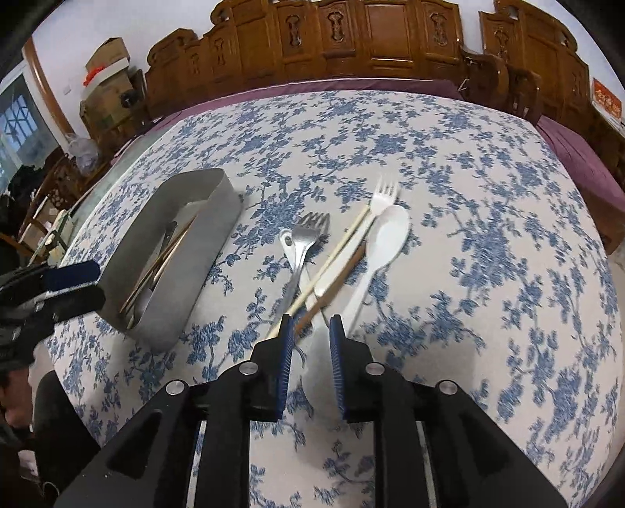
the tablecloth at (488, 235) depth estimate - 199 millimeters
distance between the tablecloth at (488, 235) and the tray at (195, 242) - 297 millimeters
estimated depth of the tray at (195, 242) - 215 millimeters
